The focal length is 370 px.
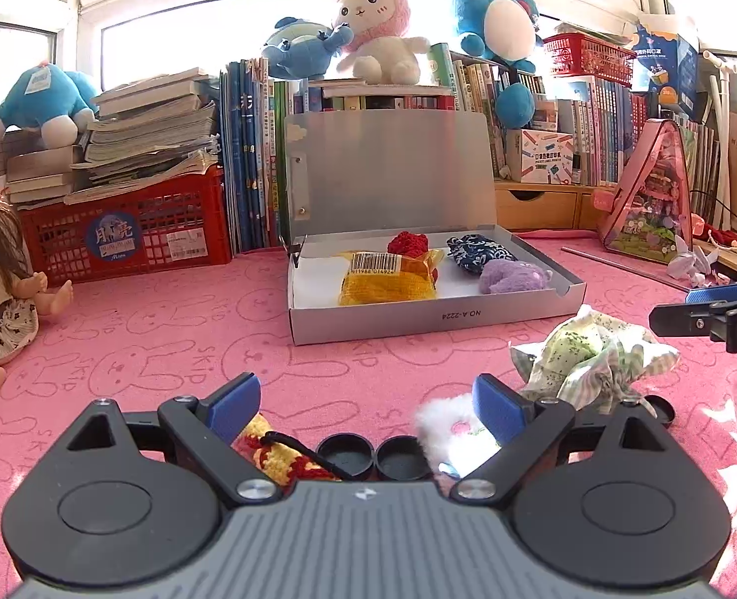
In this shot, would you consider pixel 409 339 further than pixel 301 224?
No

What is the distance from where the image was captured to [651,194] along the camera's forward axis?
0.470 meters

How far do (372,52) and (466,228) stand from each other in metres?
0.340

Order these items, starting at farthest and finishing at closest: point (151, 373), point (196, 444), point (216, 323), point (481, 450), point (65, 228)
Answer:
point (65, 228), point (216, 323), point (151, 373), point (481, 450), point (196, 444)

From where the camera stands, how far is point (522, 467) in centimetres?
6.6

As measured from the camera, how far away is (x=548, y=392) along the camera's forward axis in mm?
204

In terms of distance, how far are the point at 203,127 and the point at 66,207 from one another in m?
0.264

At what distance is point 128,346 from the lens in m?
0.312

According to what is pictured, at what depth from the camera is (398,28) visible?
52.2cm

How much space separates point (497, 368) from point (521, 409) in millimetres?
195

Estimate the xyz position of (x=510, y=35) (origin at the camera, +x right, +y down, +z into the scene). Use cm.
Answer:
(26.3, -48.3, 52.0)

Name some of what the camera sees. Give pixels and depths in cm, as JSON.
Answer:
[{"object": "purple plush", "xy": [511, 277], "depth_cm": 36.3}, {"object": "blue patterned pouch", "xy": [475, 248], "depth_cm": 44.5}, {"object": "yellow packet", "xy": [388, 277], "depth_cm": 33.7}, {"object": "open silver box", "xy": [437, 318], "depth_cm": 32.4}]

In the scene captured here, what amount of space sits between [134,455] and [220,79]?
519 millimetres

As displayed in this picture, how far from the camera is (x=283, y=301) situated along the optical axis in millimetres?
397

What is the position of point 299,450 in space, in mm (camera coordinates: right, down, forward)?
(-35, 78, 177)

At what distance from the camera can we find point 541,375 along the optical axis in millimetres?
208

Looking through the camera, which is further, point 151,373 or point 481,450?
point 151,373

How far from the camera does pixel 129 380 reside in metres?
0.266
